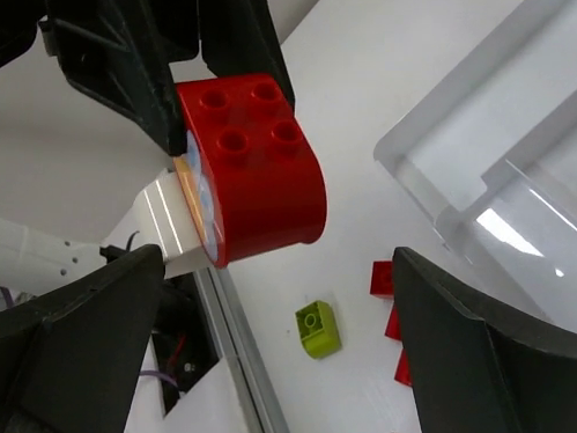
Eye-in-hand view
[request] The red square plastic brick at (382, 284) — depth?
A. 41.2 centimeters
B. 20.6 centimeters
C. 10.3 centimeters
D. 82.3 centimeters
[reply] A. 41.2 centimeters
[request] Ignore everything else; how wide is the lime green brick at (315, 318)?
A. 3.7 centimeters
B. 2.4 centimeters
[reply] A. 3.7 centimeters
